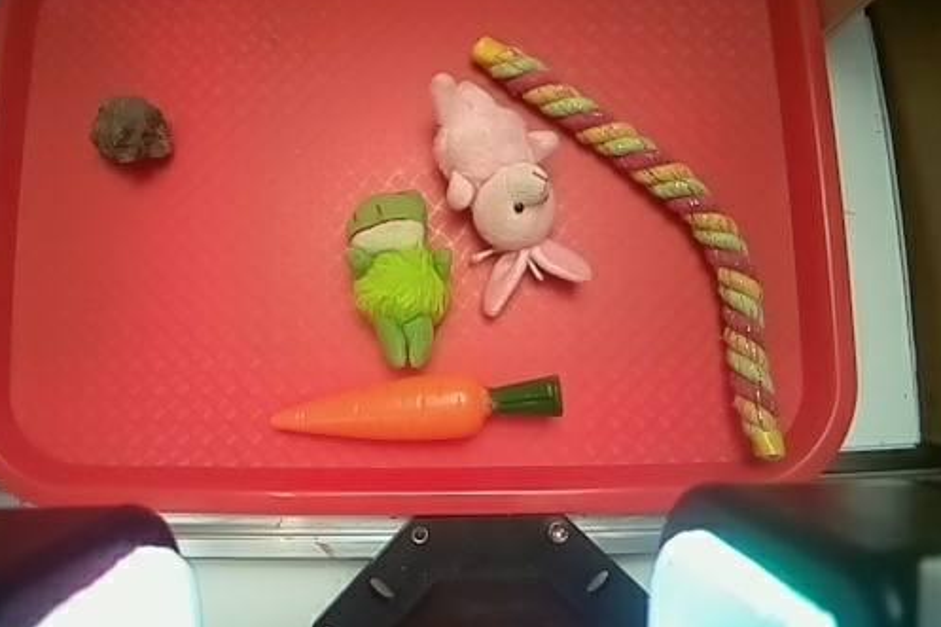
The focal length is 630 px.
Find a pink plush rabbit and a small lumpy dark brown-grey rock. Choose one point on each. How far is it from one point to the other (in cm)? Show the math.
Pink plush rabbit: at (497, 186), depth ≈ 27.0 cm
Small lumpy dark brown-grey rock: at (131, 127), depth ≈ 27.9 cm
Offset in the image plane ≈ 16.6 cm
Depth offset = 27.9 - 27.0 = 0.9 cm
Total distance = √(offset in the image plane² + depth offset²) = √(16.6² + 0.9²) = 16.6 cm
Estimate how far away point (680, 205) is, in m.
0.28
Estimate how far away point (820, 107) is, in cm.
28.3
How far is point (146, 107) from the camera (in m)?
0.28
